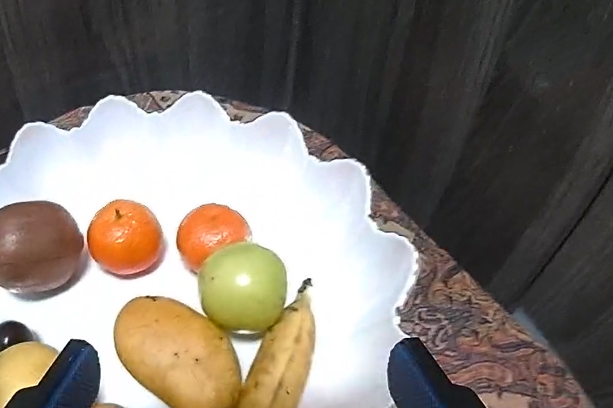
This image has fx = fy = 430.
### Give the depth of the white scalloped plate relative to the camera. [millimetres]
292 mm

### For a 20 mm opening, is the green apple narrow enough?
No

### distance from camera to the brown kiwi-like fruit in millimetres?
224 mm

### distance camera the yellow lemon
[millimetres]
165 mm

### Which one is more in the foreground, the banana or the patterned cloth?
The banana

